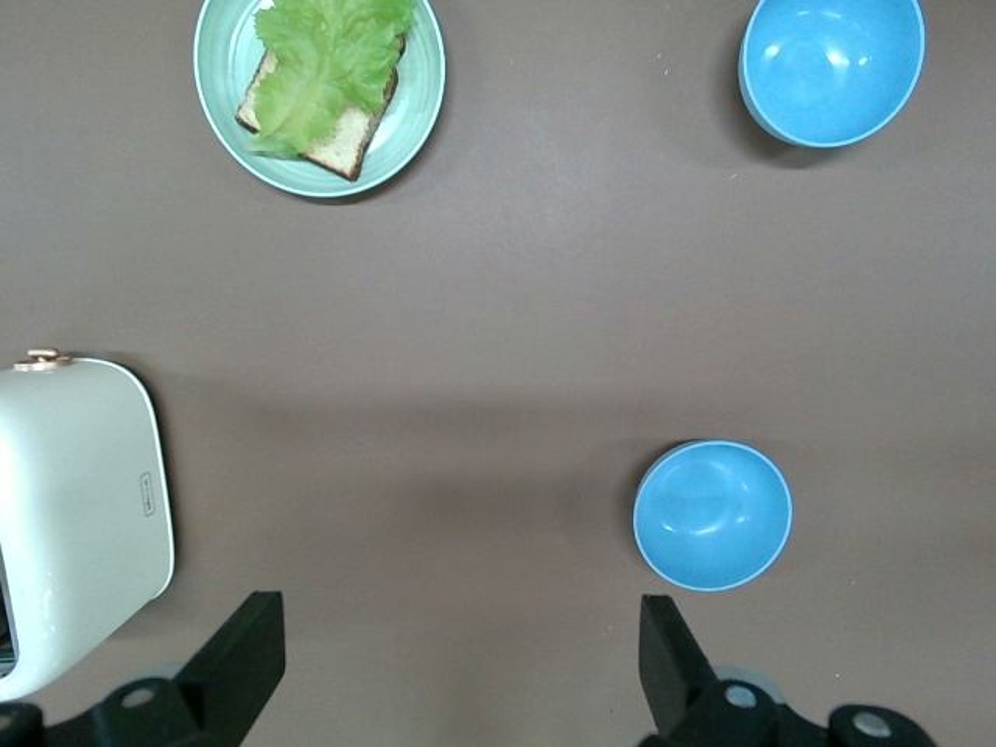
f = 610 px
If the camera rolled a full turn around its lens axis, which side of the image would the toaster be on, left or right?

left

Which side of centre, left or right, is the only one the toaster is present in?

left

